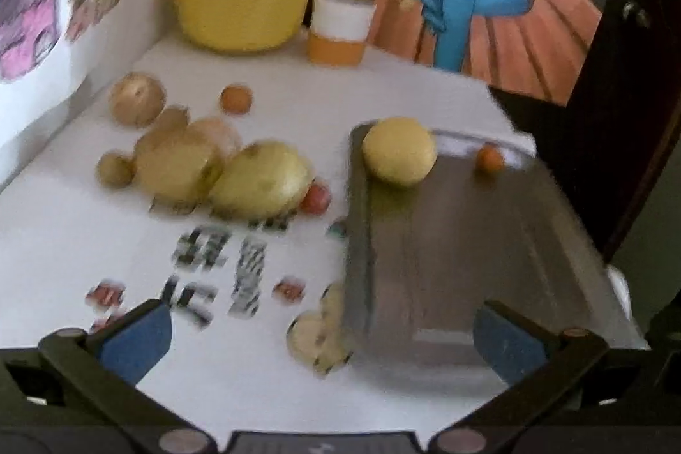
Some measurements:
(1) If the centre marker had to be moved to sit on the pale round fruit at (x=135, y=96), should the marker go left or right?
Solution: left
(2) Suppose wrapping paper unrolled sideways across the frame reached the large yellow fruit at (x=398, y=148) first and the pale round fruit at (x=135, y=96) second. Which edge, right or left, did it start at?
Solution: right
